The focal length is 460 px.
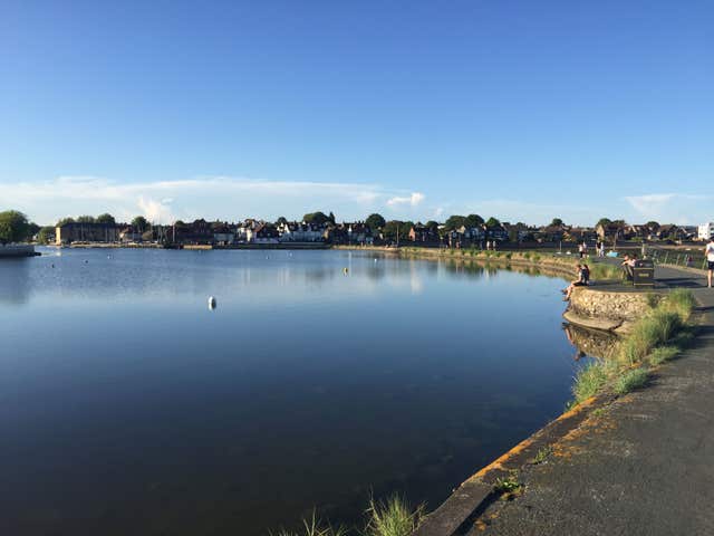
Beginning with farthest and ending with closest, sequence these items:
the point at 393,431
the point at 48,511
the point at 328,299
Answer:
the point at 328,299 → the point at 393,431 → the point at 48,511

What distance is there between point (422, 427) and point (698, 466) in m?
5.69

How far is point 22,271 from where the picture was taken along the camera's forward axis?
63.1 metres

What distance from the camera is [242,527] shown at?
7.19 meters

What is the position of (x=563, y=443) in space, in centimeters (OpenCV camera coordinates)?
(323, 275, 718)

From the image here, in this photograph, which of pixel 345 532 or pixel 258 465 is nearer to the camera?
pixel 345 532

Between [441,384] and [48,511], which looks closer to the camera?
[48,511]

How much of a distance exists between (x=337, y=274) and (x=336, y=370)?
41.0m

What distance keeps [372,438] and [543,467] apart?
15.0 ft

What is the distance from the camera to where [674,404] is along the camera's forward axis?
8.33 m

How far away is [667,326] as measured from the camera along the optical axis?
1388cm

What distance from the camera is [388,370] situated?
620 inches

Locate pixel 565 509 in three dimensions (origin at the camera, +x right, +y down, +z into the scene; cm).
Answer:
(241, 280, 532)

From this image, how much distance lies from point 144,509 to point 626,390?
30.5ft

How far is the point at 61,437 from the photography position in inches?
415

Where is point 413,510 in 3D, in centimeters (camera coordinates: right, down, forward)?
(91, 392, 743)

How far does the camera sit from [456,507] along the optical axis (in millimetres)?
5543

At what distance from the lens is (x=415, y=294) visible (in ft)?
122

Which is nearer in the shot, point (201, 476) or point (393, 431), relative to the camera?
point (201, 476)

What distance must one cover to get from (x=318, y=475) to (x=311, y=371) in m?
7.02

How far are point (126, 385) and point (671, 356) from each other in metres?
15.3

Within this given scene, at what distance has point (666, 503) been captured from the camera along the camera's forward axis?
5.34 meters

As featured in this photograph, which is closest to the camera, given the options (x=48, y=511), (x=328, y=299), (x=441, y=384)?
(x=48, y=511)
